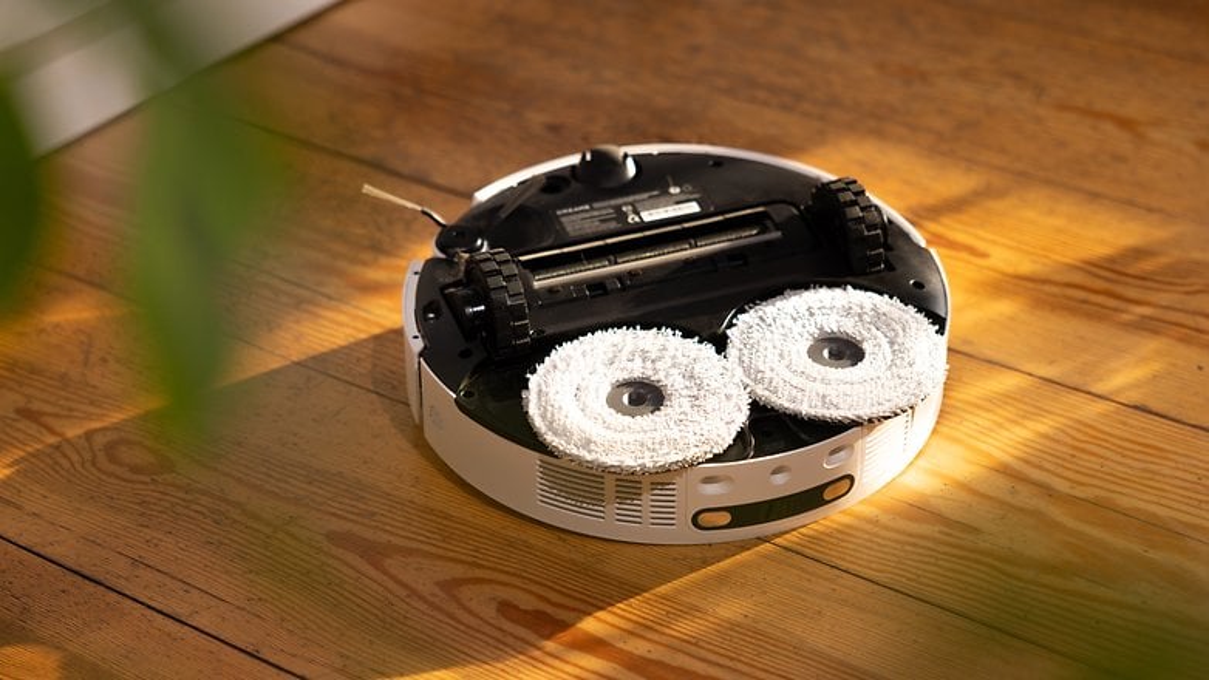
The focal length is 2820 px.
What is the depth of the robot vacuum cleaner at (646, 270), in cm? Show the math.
Opposite edges: (402, 335), (948, 335)
Physical size ≈ 33.5 cm
Size in pixels = 948 - 402 = 546 px
Depth = focal length * physical size / size in pixels = 2820 * 33.5 / 546 = 173.0 cm
